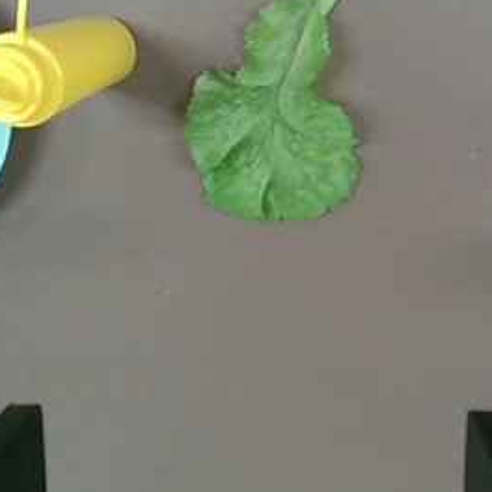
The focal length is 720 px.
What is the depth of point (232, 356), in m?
0.550
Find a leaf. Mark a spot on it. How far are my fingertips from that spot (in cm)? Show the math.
Where the fingertips would meet: at (261, 425), depth ≈ 16.4 cm
Leaf: at (273, 146), depth ≈ 49.6 cm
Ahead = object depth - fingertip depth = 49.6 - 16.4 = 33.2 cm
Right of the fingertips ≈ -1.4 cm
Down from the fingertips ≈ -7.1 cm
Total distance = √(ahead² + right² + down²) = √(33.2² + (-1.4)² + (-7.1)²) = 34.0 cm
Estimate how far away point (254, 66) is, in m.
0.481
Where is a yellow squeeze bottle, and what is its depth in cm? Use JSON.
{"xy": [28, 75], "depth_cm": 34.8}
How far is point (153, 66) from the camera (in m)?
0.495
